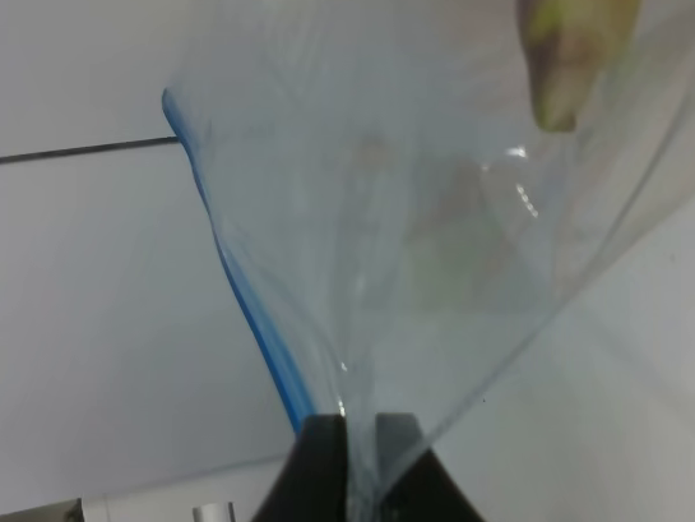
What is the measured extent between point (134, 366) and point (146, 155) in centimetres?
21.2

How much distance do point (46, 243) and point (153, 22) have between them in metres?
0.220

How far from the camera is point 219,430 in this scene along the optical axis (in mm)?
833

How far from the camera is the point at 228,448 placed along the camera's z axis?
84.7cm

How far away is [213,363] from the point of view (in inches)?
31.27

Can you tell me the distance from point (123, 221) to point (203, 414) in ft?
0.745

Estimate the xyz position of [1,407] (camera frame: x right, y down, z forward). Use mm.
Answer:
(-328, 139, 739)

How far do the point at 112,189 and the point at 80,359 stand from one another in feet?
0.560

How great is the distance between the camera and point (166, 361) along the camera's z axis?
77.7 cm

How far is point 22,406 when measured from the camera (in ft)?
2.445

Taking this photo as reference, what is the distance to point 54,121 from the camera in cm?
66.9

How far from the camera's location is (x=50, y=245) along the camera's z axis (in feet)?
2.319

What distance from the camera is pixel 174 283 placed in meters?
0.752

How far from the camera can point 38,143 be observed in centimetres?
67.2

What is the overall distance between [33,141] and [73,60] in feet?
0.255

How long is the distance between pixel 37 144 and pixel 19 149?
0.050ft

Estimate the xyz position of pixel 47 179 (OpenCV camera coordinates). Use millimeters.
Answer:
(-265, -72, 688)

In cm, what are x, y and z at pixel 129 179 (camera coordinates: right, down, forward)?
(-19.9, -7.4, 70.9)
